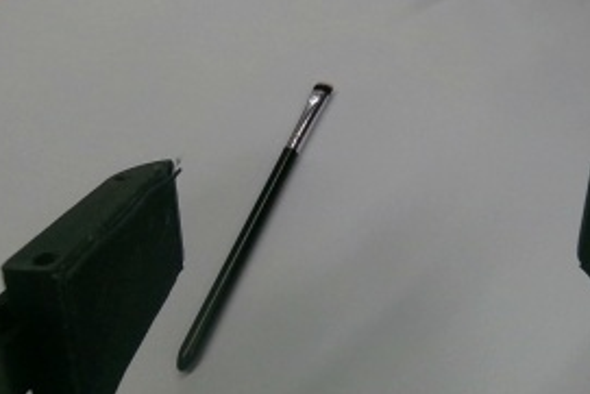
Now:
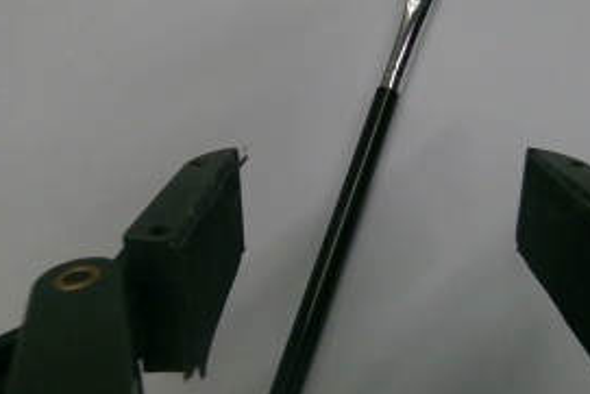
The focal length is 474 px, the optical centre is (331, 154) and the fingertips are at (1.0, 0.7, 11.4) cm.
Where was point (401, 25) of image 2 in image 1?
[303, 111]
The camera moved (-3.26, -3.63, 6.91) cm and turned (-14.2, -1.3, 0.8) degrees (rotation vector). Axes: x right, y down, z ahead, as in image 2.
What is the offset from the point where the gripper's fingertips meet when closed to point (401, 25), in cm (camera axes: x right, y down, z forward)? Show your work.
Match in image 1: (303, 111)
Lens distortion: small
With the camera's turn undone = (303, 111) rotated by (14.2, 1.3, -0.8) degrees = (311, -12)
Shift in x = 311 - 401 = -90 px
Pixels from centre = 311 - 331 = -20 px
Depth = (focal length × move right - pixels from centre × move ahead) / shift = (474 × (-3.26) - (-20) × 6.91) / (-90) = (-1545.24 - (-138.2)) / (-90) = -1407.04 / (-90) = 15.6 cm
Right of the camera = (x - centre x) × depth / focal length = (401 - 331) × 15.6 / 474 = 2.3 cm
Down from the camera = (y - centre y) × depth / focal length = (25 - 154) × 15.6 / 474 = -4.2 cm
Offset = (right, down, depth) - fingertips = (2.3, -4.2, 15.6) - (1.0, 0.7, 11.4) = (1.3, -4.9, 4.2) cm
Between the fingers? no
